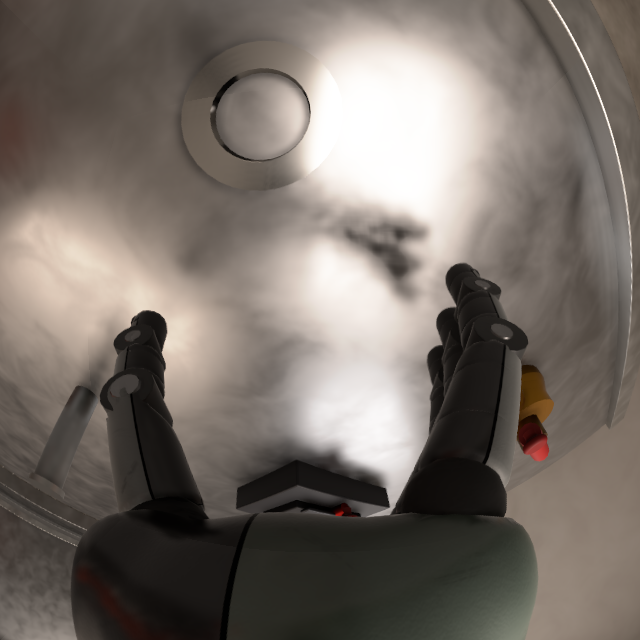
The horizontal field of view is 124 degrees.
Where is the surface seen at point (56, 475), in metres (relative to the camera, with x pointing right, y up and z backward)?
(-0.191, -0.113, -0.132)

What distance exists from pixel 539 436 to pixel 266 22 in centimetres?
27.4

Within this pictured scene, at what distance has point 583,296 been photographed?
182 millimetres

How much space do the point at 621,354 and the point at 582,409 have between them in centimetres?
13.0

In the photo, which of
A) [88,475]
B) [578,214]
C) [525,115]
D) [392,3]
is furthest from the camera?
[88,475]

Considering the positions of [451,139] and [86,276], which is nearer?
[451,139]

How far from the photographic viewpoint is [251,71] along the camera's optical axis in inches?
3.53

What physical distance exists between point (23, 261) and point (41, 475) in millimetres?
150

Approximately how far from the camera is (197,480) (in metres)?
0.30

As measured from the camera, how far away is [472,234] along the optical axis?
0.15 meters

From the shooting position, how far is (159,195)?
0.12m

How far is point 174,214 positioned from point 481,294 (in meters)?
0.14

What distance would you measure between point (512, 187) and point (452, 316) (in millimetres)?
88

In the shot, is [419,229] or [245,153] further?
[419,229]

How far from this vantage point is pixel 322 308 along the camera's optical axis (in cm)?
16.9

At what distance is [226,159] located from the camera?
0.11 m

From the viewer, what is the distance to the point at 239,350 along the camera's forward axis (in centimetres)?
18.3

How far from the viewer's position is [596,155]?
11.3 centimetres

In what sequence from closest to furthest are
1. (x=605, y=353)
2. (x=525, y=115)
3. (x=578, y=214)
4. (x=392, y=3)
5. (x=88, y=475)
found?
1. (x=392, y=3)
2. (x=525, y=115)
3. (x=578, y=214)
4. (x=605, y=353)
5. (x=88, y=475)

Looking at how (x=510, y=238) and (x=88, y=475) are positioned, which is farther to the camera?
(x=88, y=475)

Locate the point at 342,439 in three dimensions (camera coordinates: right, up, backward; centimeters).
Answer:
(2.1, -10.9, -25.5)

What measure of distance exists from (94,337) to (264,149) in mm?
169

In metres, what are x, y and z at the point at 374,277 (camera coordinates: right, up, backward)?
(0.030, 0.023, -0.160)
